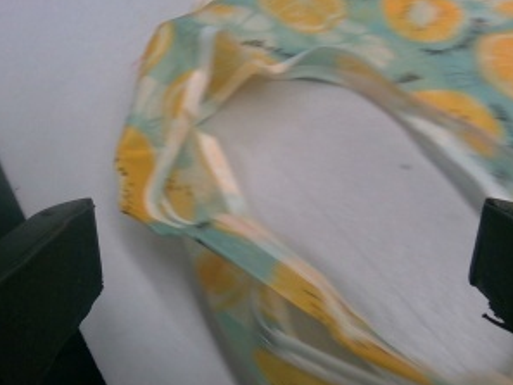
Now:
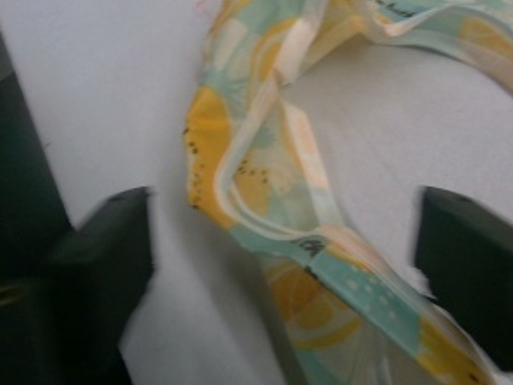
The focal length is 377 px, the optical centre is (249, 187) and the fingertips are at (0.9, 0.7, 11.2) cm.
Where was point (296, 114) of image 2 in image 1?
[208, 140]
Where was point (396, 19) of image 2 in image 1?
[279, 61]
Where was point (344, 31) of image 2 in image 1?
[243, 74]
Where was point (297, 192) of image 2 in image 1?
[215, 199]
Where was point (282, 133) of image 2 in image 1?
[198, 156]
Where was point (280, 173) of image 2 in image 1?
[200, 186]
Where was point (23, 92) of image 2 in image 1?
out of view
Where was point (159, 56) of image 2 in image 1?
[103, 108]
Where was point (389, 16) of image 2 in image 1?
[276, 58]
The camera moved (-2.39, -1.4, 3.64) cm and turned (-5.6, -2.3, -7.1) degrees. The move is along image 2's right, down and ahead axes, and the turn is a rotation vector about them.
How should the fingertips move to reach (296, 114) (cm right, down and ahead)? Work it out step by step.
Same point in image 1: (208, 140)
Lens distortion: small
With the camera's turn undone = (208, 140) rotated by (5.6, 2.3, 7.1) degrees = (231, 98)
Shift in x = 231 − 296 = -65 px
Pixels from centre = 231 − 249 = -18 px
Depth = (focal length × move right − pixels from centre × move ahead) ÷ shift = (377 × (-2.39) − (-18) × 3.64) ÷ (-65) = (-901.03 − (-65.52)) ÷ (-65) = -835.51 ÷ (-65) = 12.9 cm
Right of the camera = (x − centre x) × depth ÷ focal length = (296 − 249) × 12.9 ÷ 377 = 1.6 cm
Down from the camera = (y − centre y) × depth ÷ focal length = (114 − 187) × 12.9 ÷ 377 = -2.5 cm
From the fingertips = (right, down, depth) − fingertips = (1.6, -2.5, 12.9) − (0.9, 0.7, 11.2) = (0.7, -3.2, 1.7) cm
Would the fingertips close on that exact spot? no
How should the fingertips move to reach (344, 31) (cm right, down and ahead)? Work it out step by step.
Same point in image 1: (243, 74)
Lens distortion: small
With the camera's turn undone = (243, 74) rotated by (5.6, 2.3, 7.1) degrees = (275, 34)
Shift in x = 275 − 344 = -69 px
Pixels from centre = 275 − 249 = 26 px
Depth = (focal length × move right − pixels from centre × move ahead) ÷ shift = (377 × (-2.39) − 26 × 3.64) ÷ (-69) = (-901.03 − 94.64) ÷ (-69) = -995.67 ÷ (-69) = 14.4 cm
Right of the camera = (x − centre x) × depth ÷ focal length = (344 − 249) × 14.4 ÷ 377 = 3.6 cm
Down from the camera = (y − centre y) × depth ÷ focal length = (31 − 187) × 14.4 ÷ 377 = -6.0 cm
From the fingertips = (right, down, depth) − fingertips = (3.6, -6.0, 14.4) − (0.9, 0.7, 11.2) = (2.7, -6.7, 3.2) cm
Would the fingertips close on that exact spot? no
